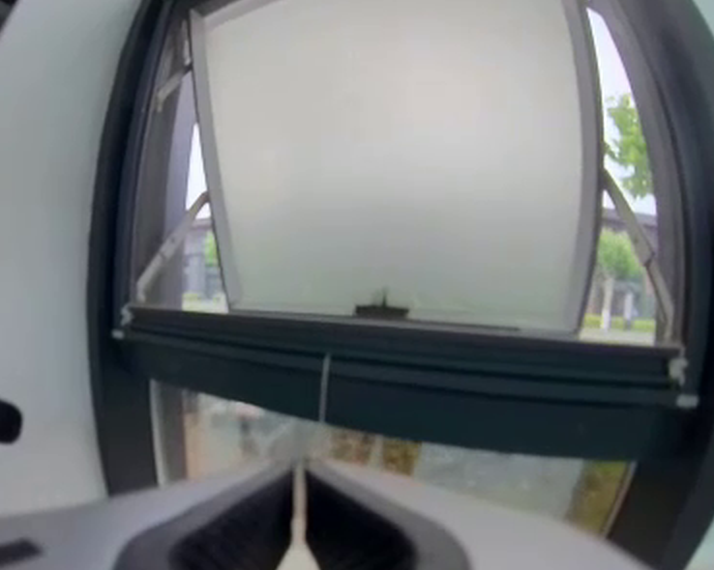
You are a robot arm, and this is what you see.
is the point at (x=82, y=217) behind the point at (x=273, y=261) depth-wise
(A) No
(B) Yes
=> A
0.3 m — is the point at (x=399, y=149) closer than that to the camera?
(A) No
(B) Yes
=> A
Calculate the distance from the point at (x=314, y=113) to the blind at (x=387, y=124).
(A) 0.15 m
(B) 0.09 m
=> A
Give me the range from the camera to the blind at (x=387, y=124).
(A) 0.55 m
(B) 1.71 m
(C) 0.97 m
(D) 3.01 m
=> A
